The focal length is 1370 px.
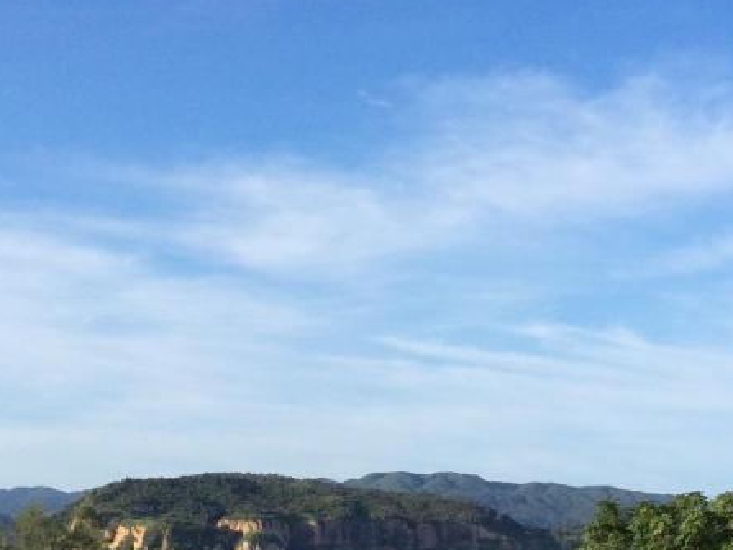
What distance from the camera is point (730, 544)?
2435 centimetres

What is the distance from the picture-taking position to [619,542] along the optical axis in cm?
2529

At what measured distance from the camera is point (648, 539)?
2491 cm

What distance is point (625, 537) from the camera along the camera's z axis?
83.5 ft
